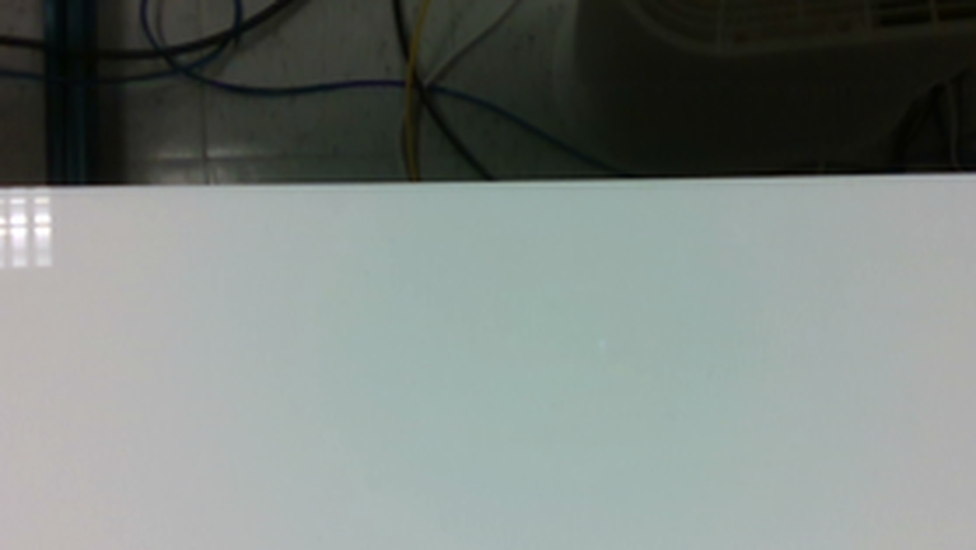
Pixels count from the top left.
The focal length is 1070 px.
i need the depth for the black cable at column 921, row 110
129.7 centimetres.
